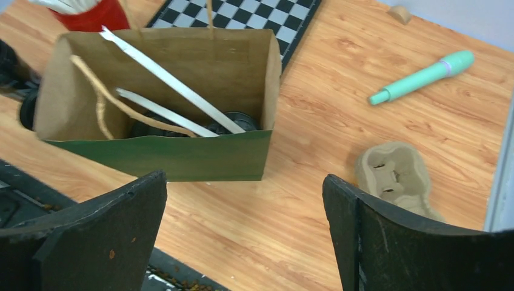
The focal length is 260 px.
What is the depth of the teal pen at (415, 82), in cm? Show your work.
True span: about 23.5 cm
Opposite edges: (373, 104), (472, 54)
Span in the image = sqrt((472 - 373)^2 + (104 - 54)^2) = 111 px
Distance from the camera = focal length * true span / span in the image = 260 * 23.5 / 111 = 55.0 cm
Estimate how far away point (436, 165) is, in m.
0.50
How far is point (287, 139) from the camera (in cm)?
51.2
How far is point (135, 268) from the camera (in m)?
0.11
